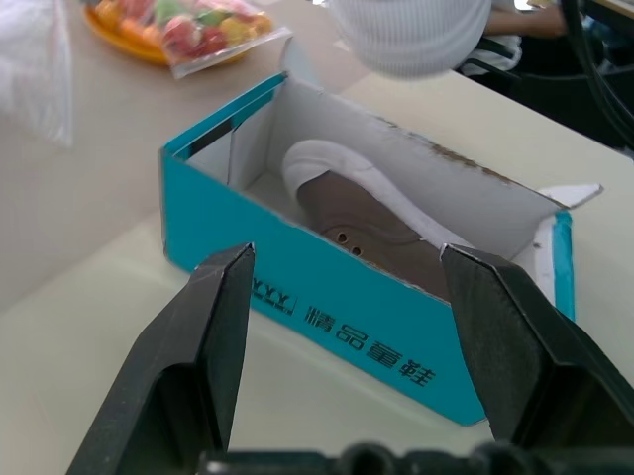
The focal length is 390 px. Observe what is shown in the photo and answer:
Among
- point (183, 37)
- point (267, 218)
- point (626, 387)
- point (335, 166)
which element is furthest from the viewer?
point (183, 37)

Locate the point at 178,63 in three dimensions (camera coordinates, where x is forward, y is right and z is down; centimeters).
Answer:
(38.2, -13.6, -17.4)

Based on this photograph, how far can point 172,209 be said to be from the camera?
0.705ft

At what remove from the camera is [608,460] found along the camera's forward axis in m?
0.054

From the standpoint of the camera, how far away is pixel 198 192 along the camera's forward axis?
0.198 m

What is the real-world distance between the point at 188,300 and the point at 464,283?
0.060 meters

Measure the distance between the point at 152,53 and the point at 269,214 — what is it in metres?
0.306

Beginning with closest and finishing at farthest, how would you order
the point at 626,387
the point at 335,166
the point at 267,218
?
1. the point at 626,387
2. the point at 267,218
3. the point at 335,166

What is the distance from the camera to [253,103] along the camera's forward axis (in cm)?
25.3

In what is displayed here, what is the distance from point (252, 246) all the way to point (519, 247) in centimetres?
23.7

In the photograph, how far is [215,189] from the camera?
0.191m

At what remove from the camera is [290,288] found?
8.51 inches

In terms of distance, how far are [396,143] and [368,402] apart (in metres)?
0.174

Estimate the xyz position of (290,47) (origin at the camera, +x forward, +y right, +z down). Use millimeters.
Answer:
(285, -19, -141)

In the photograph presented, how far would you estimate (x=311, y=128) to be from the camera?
0.955 ft

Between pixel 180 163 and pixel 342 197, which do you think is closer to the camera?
pixel 180 163

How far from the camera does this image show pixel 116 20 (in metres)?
0.403

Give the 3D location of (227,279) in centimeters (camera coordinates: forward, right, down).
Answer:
(7.6, -1.7, 0.8)

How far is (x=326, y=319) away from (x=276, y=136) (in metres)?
0.153

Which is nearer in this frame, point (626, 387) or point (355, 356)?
point (626, 387)

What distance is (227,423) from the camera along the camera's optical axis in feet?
0.239

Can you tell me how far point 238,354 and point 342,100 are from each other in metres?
0.235
